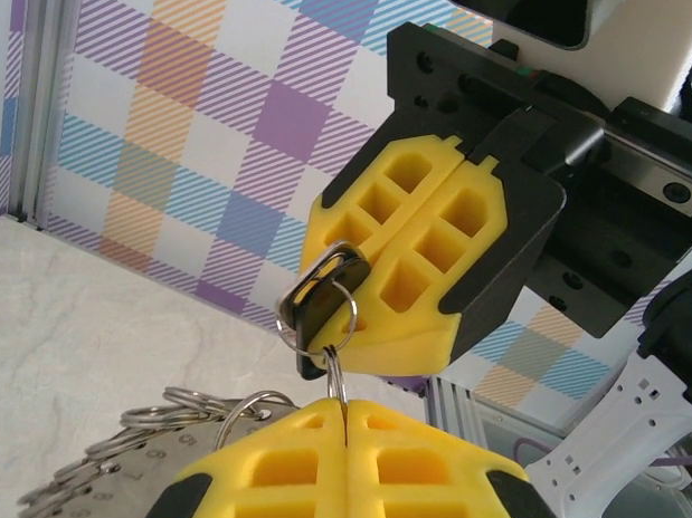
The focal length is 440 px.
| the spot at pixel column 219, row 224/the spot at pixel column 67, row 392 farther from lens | spot at pixel column 219, row 224 |
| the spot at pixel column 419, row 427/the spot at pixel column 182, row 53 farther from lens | spot at pixel column 182, row 53 |
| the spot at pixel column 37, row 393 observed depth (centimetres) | 45.0 |
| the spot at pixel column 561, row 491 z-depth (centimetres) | 41.7 |
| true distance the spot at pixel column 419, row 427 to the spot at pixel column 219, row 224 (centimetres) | 66.3 |
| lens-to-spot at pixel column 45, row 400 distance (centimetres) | 44.8 |
